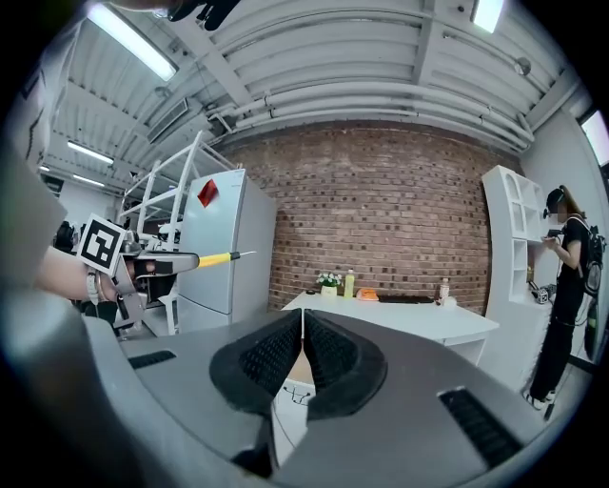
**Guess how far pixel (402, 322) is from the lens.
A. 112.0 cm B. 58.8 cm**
B

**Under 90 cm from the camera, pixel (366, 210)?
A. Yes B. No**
B

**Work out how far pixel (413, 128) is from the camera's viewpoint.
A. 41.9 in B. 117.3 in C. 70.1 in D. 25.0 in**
A

